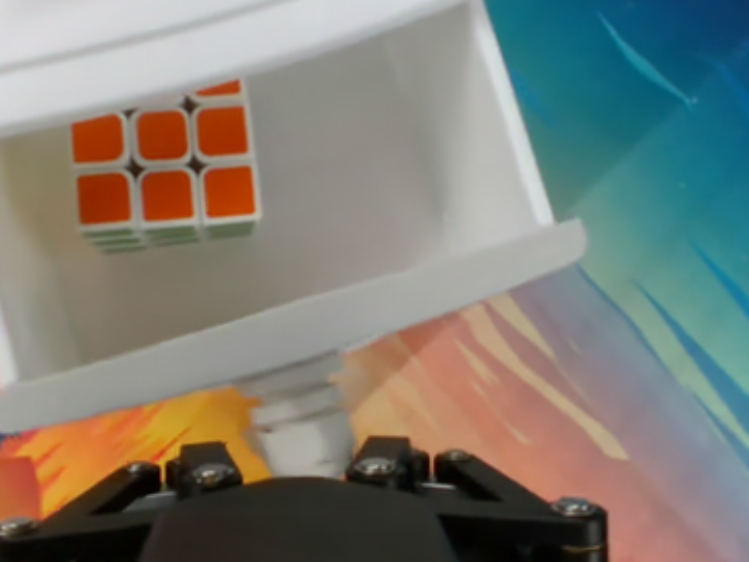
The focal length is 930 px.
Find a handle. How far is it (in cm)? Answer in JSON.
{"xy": [293, 415], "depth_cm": 26.1}
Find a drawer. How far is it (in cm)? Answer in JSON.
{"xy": [250, 278], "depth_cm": 33.4}
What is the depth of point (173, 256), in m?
0.329
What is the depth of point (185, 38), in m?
0.245
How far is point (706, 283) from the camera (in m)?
0.449
